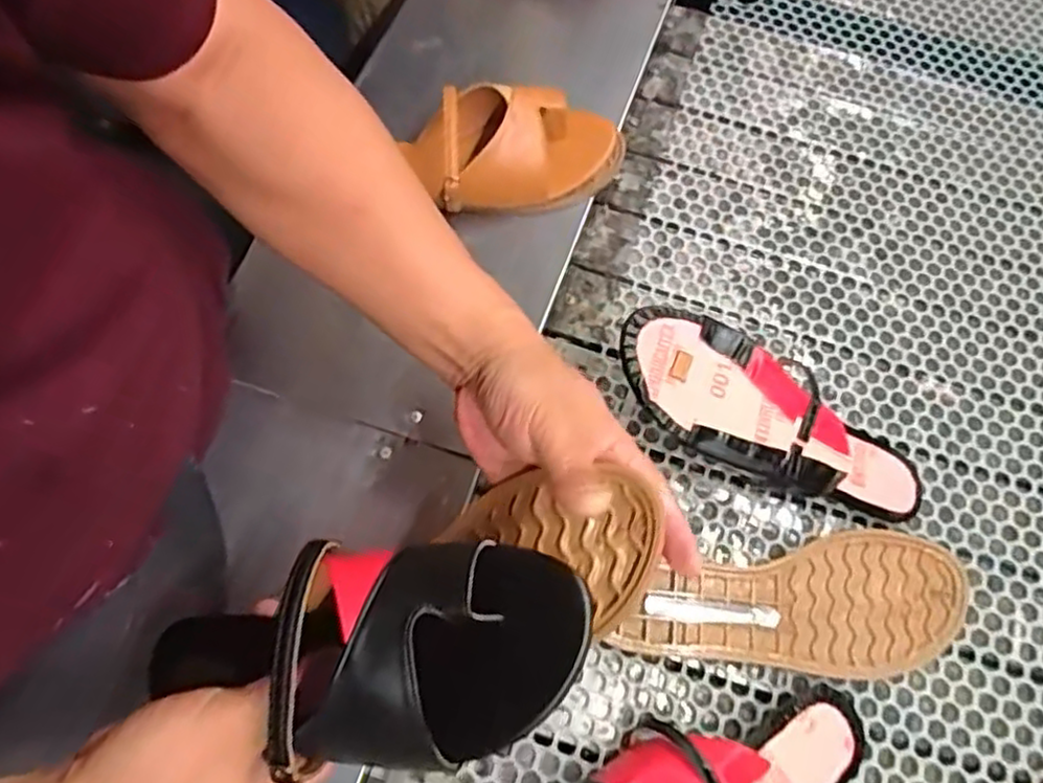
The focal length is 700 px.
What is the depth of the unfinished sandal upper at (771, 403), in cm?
50.2
